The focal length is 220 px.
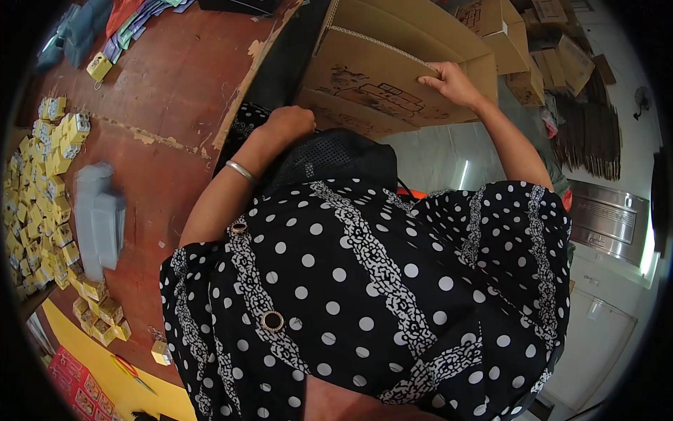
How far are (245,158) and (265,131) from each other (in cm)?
5.0

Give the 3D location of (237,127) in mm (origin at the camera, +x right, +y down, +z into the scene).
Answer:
(-182, -151, 352)

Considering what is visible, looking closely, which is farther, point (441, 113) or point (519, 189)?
point (441, 113)

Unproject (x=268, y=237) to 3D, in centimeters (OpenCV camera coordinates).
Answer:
(-6.1, 2.5, 19.1)

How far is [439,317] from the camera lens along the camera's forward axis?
13.1cm

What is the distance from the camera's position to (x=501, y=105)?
1386mm

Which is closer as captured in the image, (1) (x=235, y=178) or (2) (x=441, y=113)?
(1) (x=235, y=178)

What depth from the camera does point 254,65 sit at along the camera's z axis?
27.6cm

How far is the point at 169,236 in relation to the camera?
292 millimetres

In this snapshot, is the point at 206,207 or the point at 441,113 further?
the point at 441,113

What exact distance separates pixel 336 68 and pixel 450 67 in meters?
0.236

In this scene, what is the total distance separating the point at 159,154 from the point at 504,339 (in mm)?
474

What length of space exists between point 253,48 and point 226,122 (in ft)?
0.444

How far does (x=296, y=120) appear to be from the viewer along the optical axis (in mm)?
326

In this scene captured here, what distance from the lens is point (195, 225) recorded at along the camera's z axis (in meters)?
0.253

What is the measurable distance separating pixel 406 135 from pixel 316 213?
1093mm

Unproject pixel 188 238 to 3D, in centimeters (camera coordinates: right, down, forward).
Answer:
(-20.4, 4.0, 25.1)

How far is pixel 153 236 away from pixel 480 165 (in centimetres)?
181.5

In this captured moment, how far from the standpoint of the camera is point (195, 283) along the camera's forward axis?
21.3 cm

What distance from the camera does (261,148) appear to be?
28.7 cm

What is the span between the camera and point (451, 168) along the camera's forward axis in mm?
1272
